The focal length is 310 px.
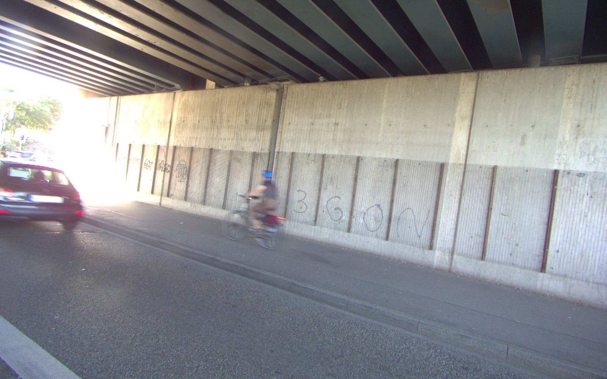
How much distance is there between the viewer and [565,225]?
6140 mm

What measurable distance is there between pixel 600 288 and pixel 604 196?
165cm

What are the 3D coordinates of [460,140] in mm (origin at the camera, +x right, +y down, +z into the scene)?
(3596, -1280, 7213)

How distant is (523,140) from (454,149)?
51.5 inches

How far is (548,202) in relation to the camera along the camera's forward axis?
6.28m

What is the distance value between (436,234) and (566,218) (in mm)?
2409

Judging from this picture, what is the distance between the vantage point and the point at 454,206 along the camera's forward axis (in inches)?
283

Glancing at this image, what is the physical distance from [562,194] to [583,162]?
0.68 meters

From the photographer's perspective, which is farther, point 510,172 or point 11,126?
point 11,126

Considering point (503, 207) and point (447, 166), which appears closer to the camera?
point (503, 207)

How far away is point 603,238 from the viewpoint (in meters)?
5.83

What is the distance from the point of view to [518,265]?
6.47 m

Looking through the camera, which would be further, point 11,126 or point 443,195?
point 11,126

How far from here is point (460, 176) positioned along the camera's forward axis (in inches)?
282

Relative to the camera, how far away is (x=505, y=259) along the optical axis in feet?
21.6

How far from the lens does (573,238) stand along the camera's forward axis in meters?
6.08

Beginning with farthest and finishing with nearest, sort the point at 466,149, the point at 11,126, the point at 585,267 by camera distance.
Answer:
the point at 11,126 → the point at 466,149 → the point at 585,267

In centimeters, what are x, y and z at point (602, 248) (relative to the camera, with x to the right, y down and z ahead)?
(556, 91, 583)

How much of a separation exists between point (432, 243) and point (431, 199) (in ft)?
3.27

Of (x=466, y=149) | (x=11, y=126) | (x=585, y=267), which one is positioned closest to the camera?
(x=585, y=267)

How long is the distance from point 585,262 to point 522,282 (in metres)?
1.10

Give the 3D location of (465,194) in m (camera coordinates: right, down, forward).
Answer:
(3.63, -0.08, 7.05)

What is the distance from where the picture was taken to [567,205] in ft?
20.1
